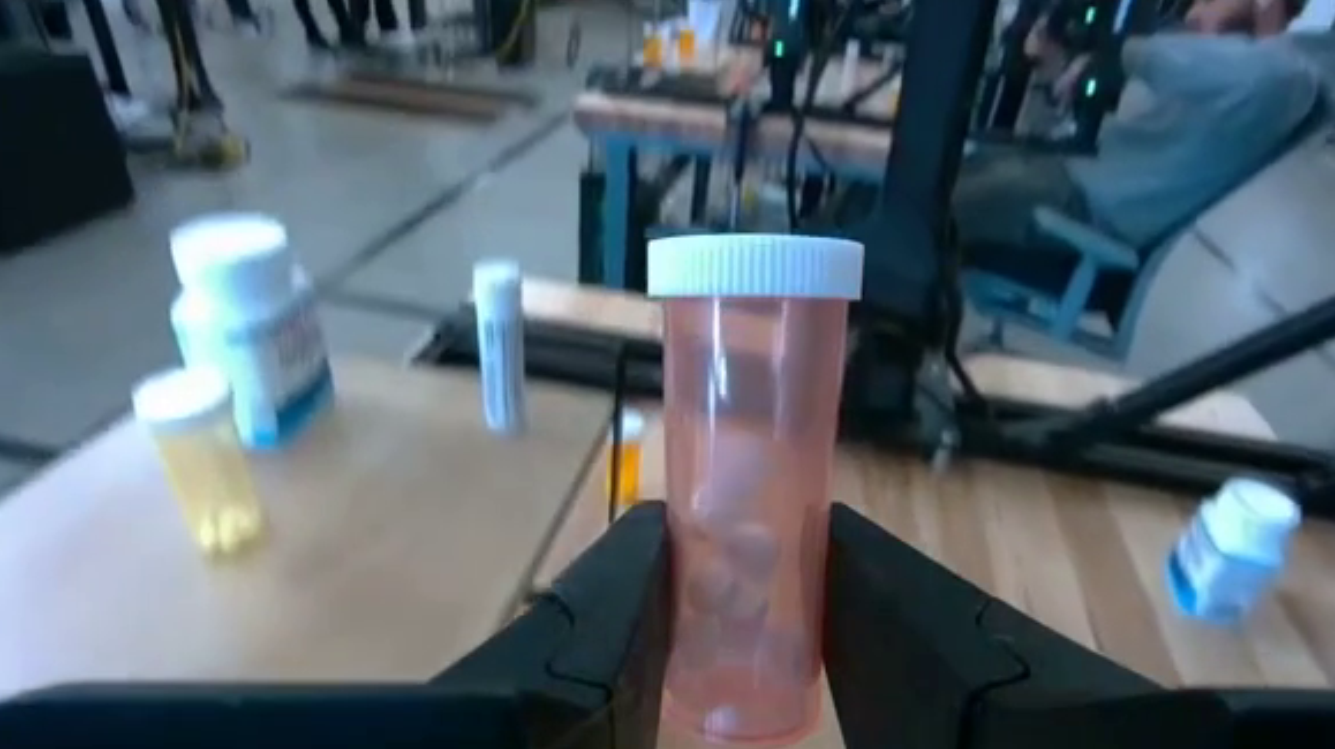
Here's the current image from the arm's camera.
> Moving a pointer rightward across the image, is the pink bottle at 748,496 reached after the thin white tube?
Yes.
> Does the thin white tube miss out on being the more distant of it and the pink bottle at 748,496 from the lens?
No.
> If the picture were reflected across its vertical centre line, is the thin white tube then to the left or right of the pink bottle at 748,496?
Right.
